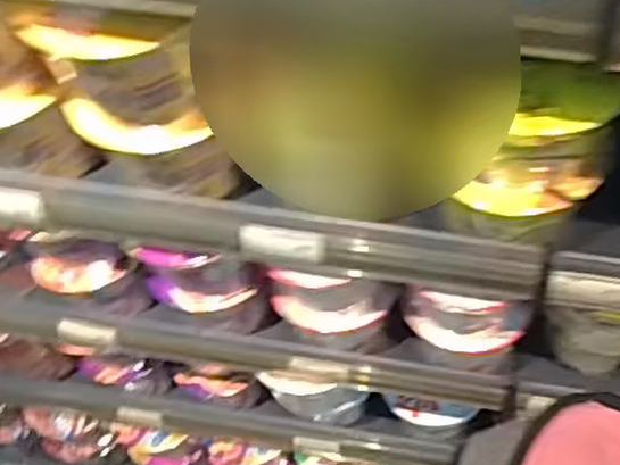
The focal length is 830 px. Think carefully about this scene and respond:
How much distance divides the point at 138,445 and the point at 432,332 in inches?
25.92

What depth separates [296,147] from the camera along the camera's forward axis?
1.909 ft

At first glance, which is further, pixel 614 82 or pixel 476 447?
pixel 614 82

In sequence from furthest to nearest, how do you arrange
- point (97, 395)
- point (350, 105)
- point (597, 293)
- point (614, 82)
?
point (97, 395)
point (597, 293)
point (350, 105)
point (614, 82)

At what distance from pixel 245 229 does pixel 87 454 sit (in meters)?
0.85

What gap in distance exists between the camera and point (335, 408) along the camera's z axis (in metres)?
1.08

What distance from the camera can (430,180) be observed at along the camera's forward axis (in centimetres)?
60.0

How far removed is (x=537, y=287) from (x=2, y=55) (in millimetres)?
437

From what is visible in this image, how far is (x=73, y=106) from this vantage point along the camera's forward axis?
0.64 m

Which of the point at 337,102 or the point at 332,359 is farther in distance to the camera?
the point at 332,359

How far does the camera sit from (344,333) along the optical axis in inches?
34.46

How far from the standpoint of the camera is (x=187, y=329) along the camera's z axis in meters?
0.97

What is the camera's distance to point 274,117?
22.40 inches

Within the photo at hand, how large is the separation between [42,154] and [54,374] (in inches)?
23.84

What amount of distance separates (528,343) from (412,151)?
394mm

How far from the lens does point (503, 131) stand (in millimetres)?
587

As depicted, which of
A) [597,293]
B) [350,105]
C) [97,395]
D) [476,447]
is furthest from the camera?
[97,395]

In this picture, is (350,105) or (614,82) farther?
(350,105)

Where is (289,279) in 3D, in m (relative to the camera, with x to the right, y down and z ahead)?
(-0.016, 0.042, 0.747)

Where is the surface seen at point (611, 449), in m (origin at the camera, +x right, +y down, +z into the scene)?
(0.140, 0.101, 0.365)

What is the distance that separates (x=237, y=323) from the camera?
0.93 metres

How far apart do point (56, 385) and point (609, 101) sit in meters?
0.99

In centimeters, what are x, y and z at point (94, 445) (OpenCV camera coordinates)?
(-34.4, 34.8, 138.5)
